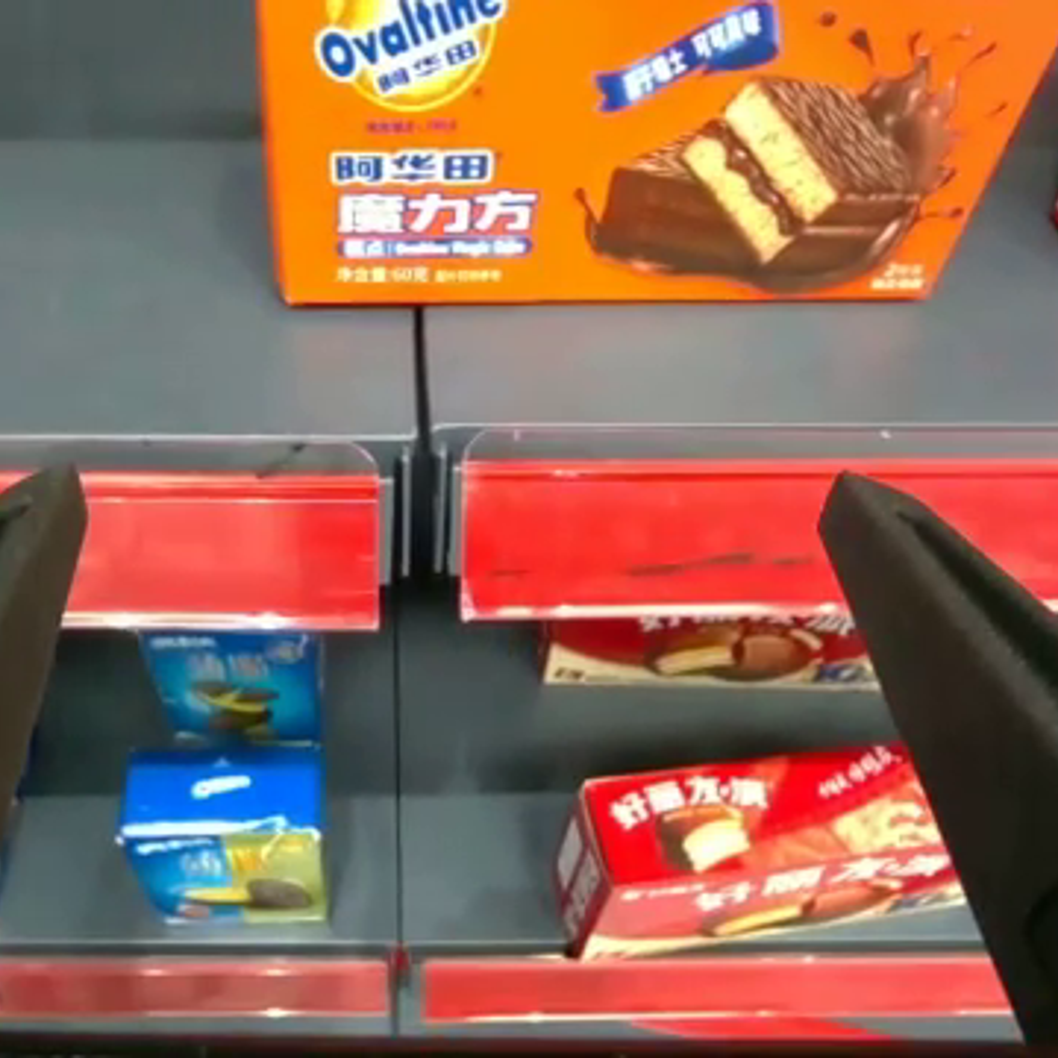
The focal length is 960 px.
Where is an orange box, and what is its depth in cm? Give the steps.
Location: (662, 148)
Edge pixels: (265, 152), (997, 152)
Apparent size = 997 − 265 = 732 px
Real size ≈ 17.2 cm
Distance from the camera = focal length × real size / apparent size = 960 × 17.2 / 732 = 22.6 cm
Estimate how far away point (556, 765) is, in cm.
63.1
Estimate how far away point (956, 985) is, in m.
0.554
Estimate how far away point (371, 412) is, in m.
0.234
